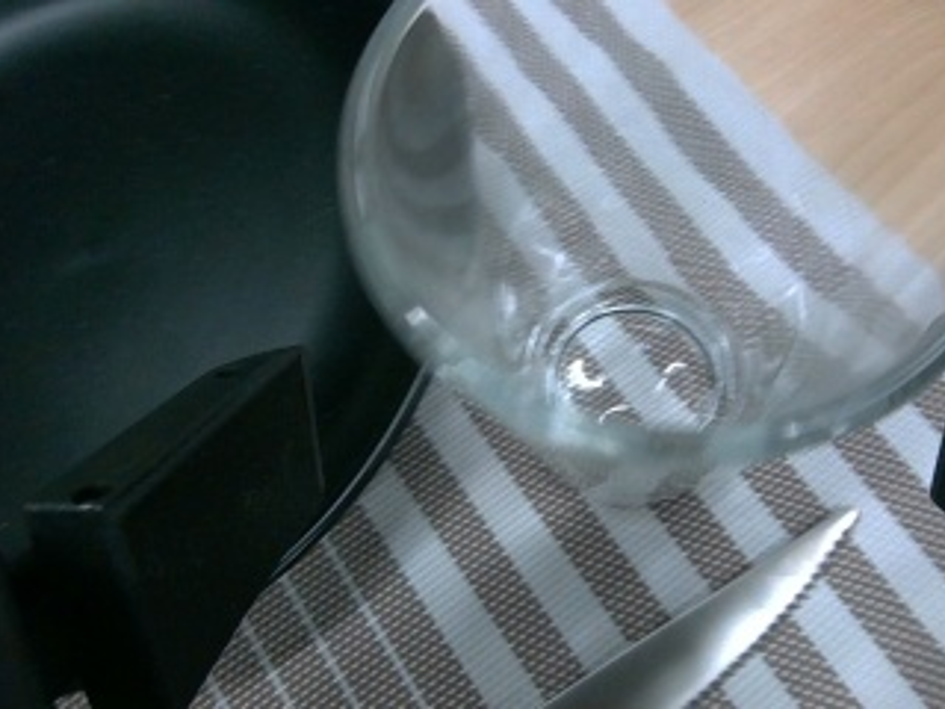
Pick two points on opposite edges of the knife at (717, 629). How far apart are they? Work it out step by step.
Real size ≈ 1.4 cm
Edge pixels: (700, 604), (737, 658)
Apparent size = √((737 - 700)² + (658 - 604)²) = 65 px
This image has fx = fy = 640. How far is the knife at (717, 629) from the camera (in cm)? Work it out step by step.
Distance = focal length · real size / apparent size = 640 · 1.4 / 65 = 13.8 cm
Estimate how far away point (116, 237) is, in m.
0.176
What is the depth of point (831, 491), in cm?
15.5
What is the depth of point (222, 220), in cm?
17.6
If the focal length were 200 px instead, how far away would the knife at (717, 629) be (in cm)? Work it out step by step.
Distance = focal length · real size / apparent size = 200 · 1.4 / 65 = 4.3 cm
